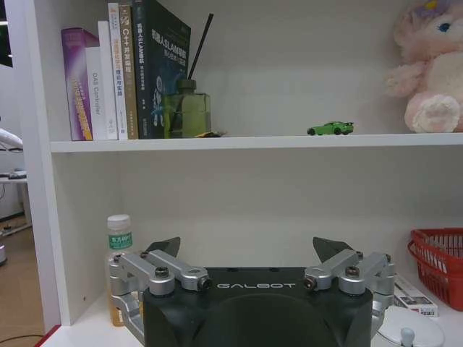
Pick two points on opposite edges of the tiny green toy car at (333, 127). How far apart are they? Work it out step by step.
Physical size ≈ 8.0 cm
Endpoints: (307, 129), (353, 127)
Size in pixels = √((353 − 307)² + (129 − 127)²) = 46 px
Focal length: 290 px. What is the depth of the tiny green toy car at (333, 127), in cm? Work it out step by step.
Distance from the camera = focal length × physical size / size in pixels = 290 × 8.0 / 46 = 50.4 cm
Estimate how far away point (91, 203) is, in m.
0.603
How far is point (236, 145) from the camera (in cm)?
45.9
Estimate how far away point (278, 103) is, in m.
0.673
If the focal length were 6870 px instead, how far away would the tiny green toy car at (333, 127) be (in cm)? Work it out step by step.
Distance from the camera = focal length × physical size / size in pixels = 6870 × 8.0 / 46 = 1194.8 cm
